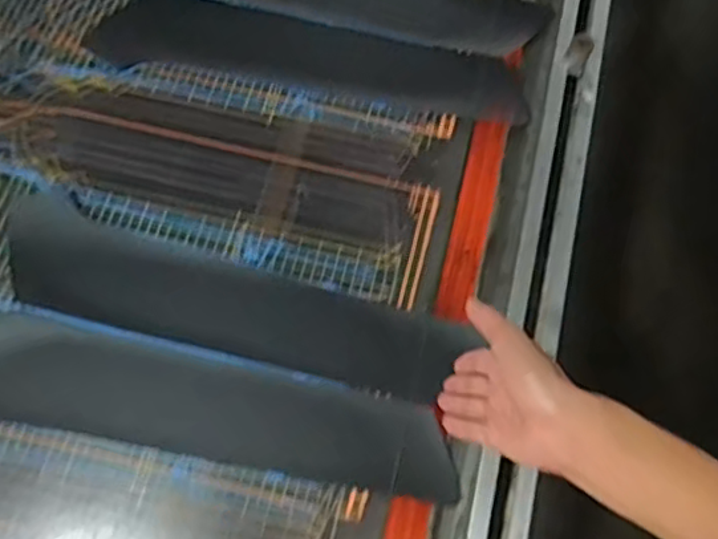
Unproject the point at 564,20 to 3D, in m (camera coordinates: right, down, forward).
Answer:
(0.227, -0.275, 0.803)

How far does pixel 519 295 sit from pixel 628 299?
0.993 metres

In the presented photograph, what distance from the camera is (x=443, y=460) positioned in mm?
649

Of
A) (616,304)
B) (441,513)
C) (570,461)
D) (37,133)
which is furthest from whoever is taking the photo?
(616,304)

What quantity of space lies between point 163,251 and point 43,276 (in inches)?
4.35

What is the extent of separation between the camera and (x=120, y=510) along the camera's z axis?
2.122 feet

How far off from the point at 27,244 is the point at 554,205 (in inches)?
20.12

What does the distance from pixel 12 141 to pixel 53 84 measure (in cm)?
7.7

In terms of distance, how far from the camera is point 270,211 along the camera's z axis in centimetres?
75.1

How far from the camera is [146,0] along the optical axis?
2.811 feet

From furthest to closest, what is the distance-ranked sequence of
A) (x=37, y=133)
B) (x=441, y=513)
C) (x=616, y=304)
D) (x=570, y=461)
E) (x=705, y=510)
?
(x=616, y=304)
(x=37, y=133)
(x=441, y=513)
(x=570, y=461)
(x=705, y=510)

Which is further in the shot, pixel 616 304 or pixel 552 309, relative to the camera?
pixel 616 304

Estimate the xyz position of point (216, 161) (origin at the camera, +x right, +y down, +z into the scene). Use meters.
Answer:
(-0.146, -0.112, 0.775)

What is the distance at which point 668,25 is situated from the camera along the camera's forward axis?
1.887 m

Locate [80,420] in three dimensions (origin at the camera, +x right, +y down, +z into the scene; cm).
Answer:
(-24.7, 13.4, 67.8)

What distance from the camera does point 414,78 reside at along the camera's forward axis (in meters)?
0.806

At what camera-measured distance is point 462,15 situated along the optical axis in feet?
2.711

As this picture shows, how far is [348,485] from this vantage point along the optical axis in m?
0.646

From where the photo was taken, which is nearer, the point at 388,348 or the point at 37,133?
the point at 388,348

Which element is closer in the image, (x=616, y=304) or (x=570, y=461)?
(x=570, y=461)

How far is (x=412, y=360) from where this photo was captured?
68.1cm

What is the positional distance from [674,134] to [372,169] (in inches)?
47.45

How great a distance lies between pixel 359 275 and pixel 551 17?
370mm
